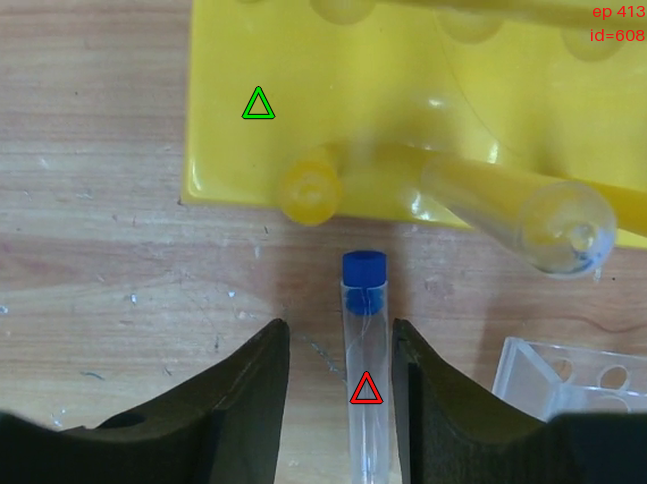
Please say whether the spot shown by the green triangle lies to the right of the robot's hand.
No.
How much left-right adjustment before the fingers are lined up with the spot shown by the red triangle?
Close to 8 millimeters to the right.
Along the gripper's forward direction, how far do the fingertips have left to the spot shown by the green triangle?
The spot shown by the green triangle: 28 millimeters.
